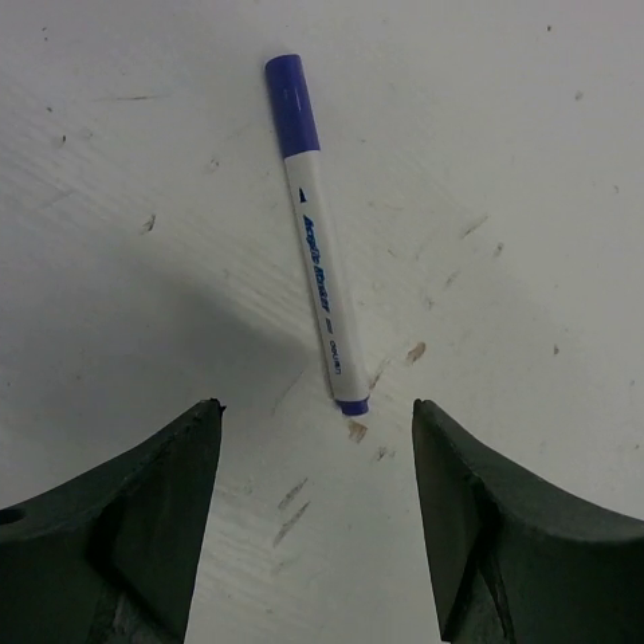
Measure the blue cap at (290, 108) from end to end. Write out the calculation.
Actual span ≈ 3.0 cm
Edge pixels: (280, 57), (300, 152)
Span in the image = √((300 − 280)² + (152 − 57)²) = 97 px
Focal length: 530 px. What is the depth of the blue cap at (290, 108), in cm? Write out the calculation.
Distance = focal length × actual span / span in the image = 530 × 3.0 / 97 = 16.4 cm
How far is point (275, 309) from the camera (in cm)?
18.1
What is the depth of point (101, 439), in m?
0.16
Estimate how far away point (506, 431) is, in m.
0.23
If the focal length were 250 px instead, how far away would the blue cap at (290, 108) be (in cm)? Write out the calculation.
Distance = focal length × actual span / span in the image = 250 × 3.0 / 97 = 7.7 cm
